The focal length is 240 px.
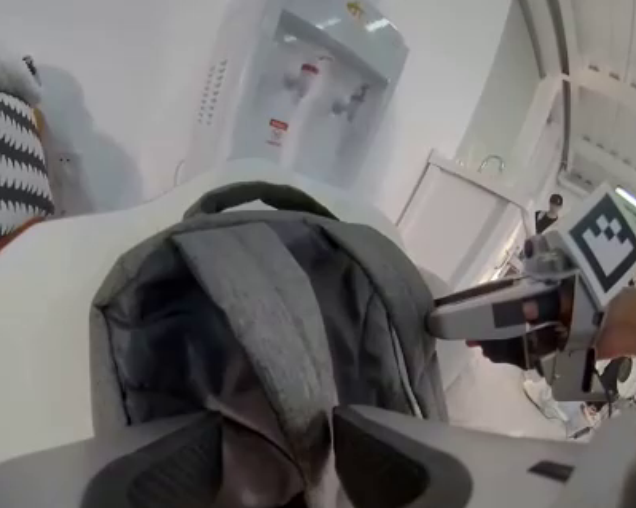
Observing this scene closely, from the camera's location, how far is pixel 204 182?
24.3cm

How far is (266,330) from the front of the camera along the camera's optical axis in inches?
3.86

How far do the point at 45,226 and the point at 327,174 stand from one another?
17.27 inches

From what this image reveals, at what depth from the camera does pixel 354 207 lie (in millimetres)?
394

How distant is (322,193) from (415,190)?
3.156 ft

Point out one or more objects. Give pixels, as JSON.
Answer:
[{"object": "bag", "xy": [268, 289]}]

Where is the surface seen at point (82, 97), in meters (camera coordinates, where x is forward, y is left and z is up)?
(0.323, 0.471, 0.368)

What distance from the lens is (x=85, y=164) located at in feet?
1.268

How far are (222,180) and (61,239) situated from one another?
17.1 cm

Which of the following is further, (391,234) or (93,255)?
(391,234)

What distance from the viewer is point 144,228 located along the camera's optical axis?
0.184 metres

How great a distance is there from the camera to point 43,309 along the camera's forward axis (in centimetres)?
8.8

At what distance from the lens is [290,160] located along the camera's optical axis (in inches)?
16.42

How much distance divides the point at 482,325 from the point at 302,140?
376 millimetres

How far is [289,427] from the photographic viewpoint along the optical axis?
85mm

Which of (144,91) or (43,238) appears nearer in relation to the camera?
(43,238)

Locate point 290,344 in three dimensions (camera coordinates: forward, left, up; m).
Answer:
(0.101, 0.011, -0.040)

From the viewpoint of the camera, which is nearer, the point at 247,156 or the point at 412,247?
the point at 247,156
